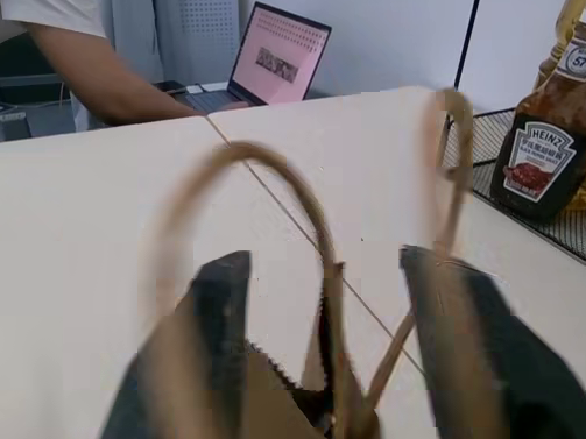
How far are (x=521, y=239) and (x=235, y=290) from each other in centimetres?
40.4

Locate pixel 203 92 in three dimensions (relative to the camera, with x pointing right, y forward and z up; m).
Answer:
(-0.230, 1.169, 0.326)

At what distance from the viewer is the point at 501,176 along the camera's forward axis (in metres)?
0.454

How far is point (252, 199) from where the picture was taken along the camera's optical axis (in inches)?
17.08

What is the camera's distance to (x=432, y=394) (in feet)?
0.255

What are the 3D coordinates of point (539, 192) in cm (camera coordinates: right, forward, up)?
(22.8, 42.9, 2.5)

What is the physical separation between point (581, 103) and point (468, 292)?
0.398 meters

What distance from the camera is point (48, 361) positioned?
0.927ft

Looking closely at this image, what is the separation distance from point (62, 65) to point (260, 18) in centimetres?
55.7

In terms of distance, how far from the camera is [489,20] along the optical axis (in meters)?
0.650

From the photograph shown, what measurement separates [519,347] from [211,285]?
0.170 ft

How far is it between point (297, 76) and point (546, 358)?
3.083 ft

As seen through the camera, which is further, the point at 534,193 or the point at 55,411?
the point at 534,193

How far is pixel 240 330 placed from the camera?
8.1cm

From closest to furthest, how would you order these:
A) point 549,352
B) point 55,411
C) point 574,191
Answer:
1. point 549,352
2. point 55,411
3. point 574,191

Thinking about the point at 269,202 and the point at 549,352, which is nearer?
the point at 549,352

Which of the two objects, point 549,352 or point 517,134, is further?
point 517,134

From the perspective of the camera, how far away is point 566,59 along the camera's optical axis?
0.395 meters

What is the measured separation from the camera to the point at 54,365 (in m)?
0.280

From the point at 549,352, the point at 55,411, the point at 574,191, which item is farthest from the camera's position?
the point at 574,191

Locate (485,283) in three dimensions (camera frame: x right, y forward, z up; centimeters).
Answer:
(3.4, 8.2, -1.1)

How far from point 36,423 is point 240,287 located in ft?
0.761

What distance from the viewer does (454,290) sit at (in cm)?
8.0
